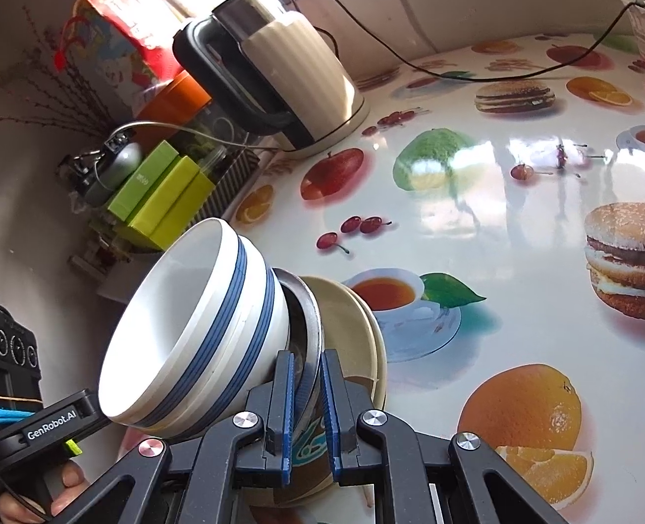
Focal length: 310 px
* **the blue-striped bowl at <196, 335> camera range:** 9.0 centimeters
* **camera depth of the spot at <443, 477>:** 6.0 centimeters
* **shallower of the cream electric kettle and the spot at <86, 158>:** the cream electric kettle
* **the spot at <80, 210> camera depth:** 57.4 centimeters
